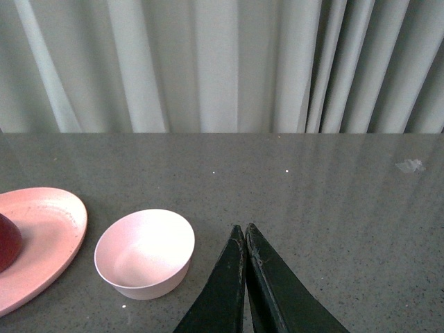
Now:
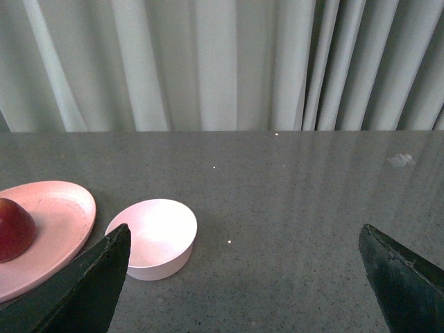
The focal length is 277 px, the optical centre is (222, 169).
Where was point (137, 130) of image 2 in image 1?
[134, 131]
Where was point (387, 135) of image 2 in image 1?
[395, 139]
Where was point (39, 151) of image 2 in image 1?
[31, 154]
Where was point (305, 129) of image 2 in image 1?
[309, 131]
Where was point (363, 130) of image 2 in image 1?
[369, 132]
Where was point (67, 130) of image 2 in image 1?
[61, 131]
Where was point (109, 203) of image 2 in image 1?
[103, 211]
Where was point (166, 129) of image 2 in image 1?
[164, 130]
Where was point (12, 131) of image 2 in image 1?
[3, 132]
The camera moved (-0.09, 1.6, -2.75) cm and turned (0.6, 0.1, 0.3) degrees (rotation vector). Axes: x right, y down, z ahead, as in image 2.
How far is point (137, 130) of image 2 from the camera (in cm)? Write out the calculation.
Same point in image 1: (134, 131)
Lens distortion: small
With the camera's turn undone = (134, 131) rotated by (-0.6, -0.1, -0.3) degrees = (133, 134)
Parallax in x = 133 - 137 = -4 px, too small to triangulate
Depth by eye ≈ 73.8 cm
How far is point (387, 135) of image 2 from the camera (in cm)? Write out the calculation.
Same point in image 1: (395, 139)
Lens distortion: small
With the camera's turn undone = (395, 139) rotated by (-0.6, -0.1, -0.3) degrees = (394, 141)
Parallax in x = 394 - 387 = 7 px, too small to triangulate
Depth by eye ≈ 69.8 cm
